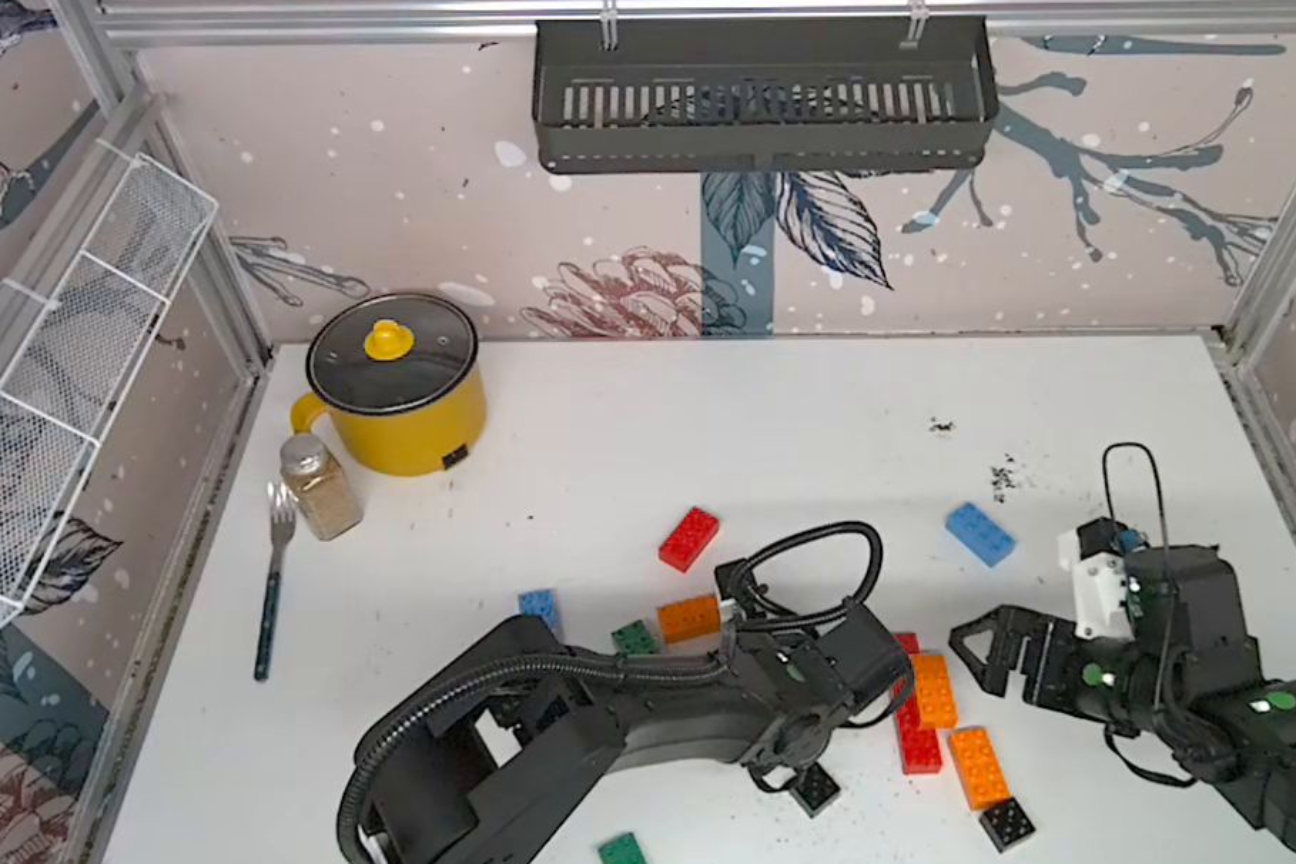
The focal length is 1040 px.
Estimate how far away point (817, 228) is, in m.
1.172
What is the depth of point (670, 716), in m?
0.573
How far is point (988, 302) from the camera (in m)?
1.242
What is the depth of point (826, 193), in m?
1.134
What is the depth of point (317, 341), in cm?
107.9
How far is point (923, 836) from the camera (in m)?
0.866
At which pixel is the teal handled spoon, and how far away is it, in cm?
(281, 508), 107.1 cm
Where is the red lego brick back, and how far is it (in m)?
(690, 538), 1.032 m
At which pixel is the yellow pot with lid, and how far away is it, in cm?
(397, 374), 113.4 cm
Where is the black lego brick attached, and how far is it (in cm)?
(1007, 824), 85.1 cm
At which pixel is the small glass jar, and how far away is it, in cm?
(327, 499), 101.6 cm
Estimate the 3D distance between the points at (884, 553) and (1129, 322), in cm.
65.0
